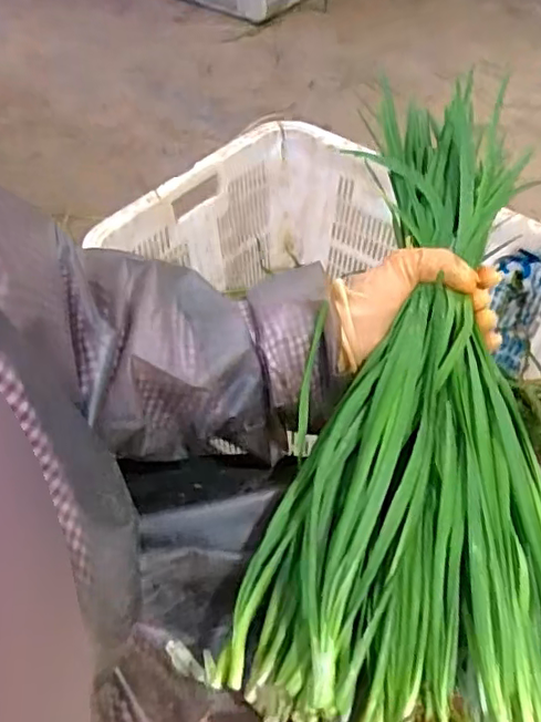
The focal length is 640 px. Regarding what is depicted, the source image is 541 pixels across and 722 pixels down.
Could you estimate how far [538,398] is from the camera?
1037 mm

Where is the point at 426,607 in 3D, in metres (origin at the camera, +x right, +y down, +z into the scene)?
(0.090, 0.141, 0.371)

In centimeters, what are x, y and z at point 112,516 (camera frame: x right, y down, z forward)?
(-7.6, 7.5, 32.0)

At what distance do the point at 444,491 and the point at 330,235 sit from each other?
826mm

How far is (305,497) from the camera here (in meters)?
0.411

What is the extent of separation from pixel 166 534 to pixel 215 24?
1998 millimetres

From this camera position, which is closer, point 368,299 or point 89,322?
point 89,322

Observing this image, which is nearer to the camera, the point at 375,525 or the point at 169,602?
the point at 375,525

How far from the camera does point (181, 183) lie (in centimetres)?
95.5

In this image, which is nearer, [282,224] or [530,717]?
[530,717]

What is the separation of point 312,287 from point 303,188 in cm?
71.5

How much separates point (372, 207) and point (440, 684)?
2.875 feet

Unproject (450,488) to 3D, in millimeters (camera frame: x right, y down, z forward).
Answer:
(112, 79, 394)

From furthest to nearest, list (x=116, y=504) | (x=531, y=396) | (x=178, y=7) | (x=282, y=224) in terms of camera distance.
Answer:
(x=178, y=7) → (x=282, y=224) → (x=531, y=396) → (x=116, y=504)

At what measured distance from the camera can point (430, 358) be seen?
0.427m

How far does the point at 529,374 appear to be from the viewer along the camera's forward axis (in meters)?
1.063

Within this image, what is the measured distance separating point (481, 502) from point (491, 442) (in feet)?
0.140

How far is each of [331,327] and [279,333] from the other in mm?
36

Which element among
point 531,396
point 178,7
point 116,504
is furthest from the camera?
point 178,7

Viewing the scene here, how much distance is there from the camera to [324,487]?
407mm

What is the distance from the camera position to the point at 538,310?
0.981 meters

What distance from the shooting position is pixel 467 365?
429mm

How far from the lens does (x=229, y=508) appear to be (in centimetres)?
45.7
